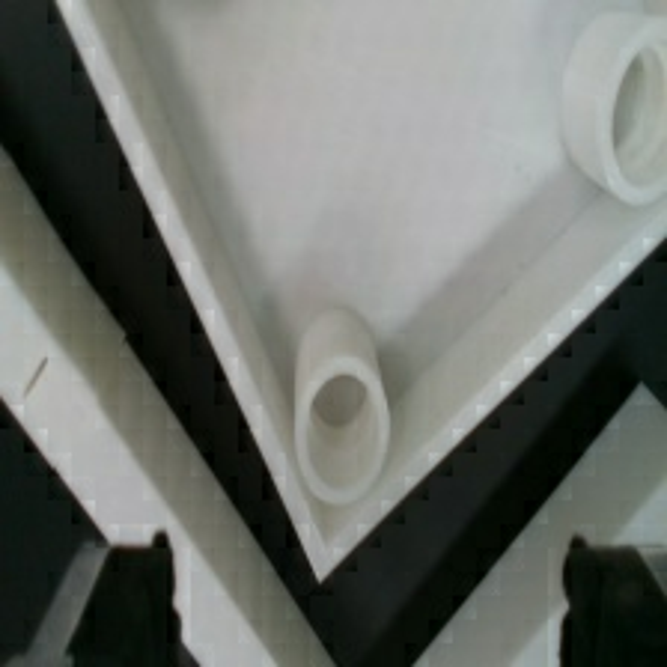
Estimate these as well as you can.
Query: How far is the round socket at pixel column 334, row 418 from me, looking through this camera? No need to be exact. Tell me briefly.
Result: Roughly 189 mm.
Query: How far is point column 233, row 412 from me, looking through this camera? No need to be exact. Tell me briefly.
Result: Roughly 186 mm.
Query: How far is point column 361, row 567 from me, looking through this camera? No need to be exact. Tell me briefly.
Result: Roughly 207 mm.
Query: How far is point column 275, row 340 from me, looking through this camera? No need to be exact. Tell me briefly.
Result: Roughly 180 mm.
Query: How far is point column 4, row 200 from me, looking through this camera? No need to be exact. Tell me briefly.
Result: Roughly 150 mm.
